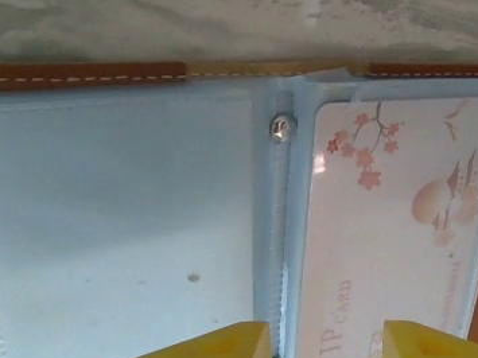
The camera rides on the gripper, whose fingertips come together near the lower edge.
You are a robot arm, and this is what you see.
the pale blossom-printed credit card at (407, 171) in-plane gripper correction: right: 0.8 in, up: 0.4 in
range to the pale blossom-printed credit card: 5.2 in
